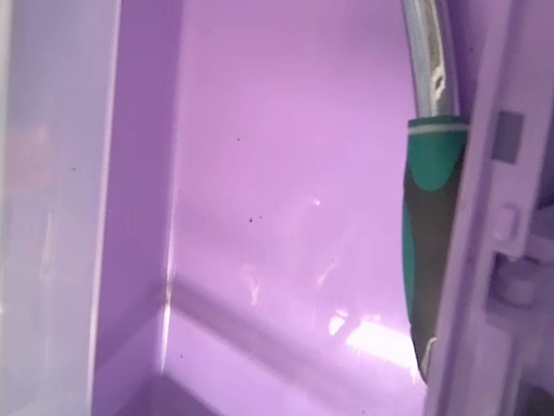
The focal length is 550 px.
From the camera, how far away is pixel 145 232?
0.227 meters

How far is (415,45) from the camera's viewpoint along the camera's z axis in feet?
0.493

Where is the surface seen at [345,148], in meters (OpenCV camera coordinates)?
(0.021, -0.019, 0.179)

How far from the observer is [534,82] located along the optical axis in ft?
0.268

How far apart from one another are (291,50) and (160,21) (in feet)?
0.190

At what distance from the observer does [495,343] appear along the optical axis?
92mm

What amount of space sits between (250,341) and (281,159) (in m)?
0.066

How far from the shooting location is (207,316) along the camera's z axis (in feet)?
0.742

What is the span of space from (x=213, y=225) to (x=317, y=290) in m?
0.049

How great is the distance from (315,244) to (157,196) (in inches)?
2.89

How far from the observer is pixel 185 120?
0.218m

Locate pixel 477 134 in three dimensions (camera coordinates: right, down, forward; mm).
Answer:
(30, -11, 87)

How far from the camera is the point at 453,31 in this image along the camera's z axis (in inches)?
6.04

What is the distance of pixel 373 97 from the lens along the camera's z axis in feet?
0.558

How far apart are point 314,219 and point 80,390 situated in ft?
0.310

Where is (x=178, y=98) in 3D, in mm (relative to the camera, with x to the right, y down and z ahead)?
(-41, -42, 218)

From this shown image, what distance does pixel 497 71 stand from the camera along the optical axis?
0.274 ft
